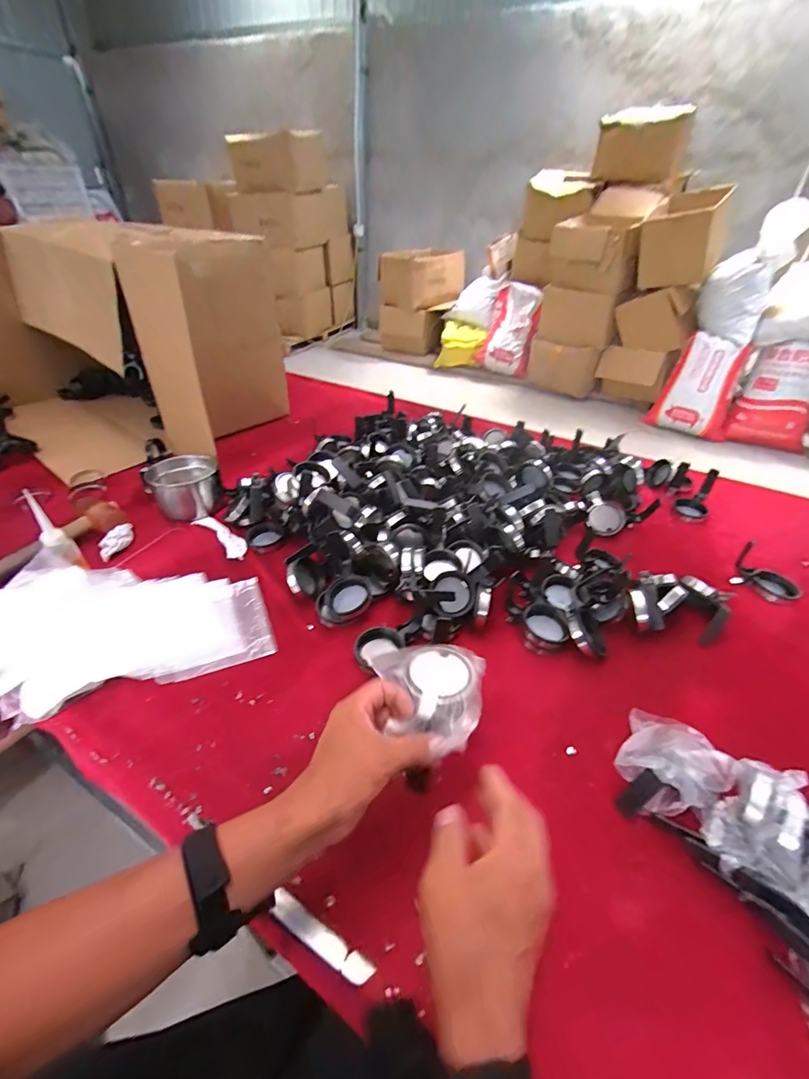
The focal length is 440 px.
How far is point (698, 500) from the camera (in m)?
0.988
